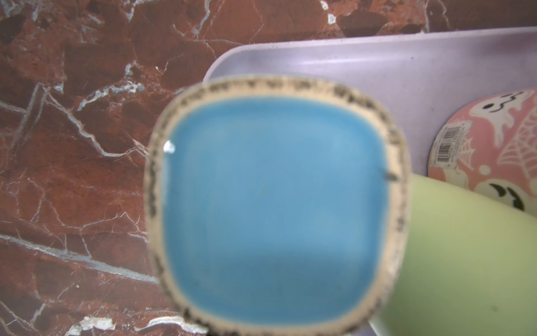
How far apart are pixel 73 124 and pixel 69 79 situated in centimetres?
3.1

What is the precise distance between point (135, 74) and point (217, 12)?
0.073m

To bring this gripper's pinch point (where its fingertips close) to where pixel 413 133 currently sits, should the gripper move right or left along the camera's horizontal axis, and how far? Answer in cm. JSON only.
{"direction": "right", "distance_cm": 10.4}

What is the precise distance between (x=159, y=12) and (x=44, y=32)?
8.7 cm

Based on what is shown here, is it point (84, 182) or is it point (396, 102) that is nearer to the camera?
point (396, 102)

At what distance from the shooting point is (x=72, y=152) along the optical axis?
149 millimetres

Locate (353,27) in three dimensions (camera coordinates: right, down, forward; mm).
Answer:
(58, -89, 128)

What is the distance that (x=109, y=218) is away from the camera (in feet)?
0.507

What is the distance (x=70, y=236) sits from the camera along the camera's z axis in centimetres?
15.8

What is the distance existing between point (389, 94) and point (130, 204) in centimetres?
21.0

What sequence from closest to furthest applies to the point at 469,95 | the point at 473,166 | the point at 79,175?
the point at 473,166 → the point at 469,95 → the point at 79,175

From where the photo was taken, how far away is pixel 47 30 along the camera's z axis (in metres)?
0.137

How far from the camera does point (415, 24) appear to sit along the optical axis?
126 millimetres

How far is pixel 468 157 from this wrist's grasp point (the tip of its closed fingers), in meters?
0.130

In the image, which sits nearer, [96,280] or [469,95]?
[469,95]

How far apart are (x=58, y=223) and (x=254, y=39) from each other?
21.1 cm

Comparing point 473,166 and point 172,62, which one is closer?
point 473,166

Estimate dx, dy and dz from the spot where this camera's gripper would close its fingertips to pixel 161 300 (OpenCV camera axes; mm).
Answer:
(-91, 57, 68)

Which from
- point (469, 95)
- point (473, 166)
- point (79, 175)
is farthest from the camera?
point (79, 175)

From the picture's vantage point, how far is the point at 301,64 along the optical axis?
129mm

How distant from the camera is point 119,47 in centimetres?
13.7

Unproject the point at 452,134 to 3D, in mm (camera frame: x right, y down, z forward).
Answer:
(119, -19, 121)

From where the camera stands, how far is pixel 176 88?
0.455 ft

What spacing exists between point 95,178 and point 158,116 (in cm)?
7.1

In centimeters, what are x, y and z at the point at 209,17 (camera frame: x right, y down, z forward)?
(-4.0, -9.8, 13.1)

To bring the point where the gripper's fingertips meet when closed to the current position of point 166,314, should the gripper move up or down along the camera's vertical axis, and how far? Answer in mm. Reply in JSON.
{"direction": "down", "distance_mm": 68}

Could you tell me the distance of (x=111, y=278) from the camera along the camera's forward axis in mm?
162
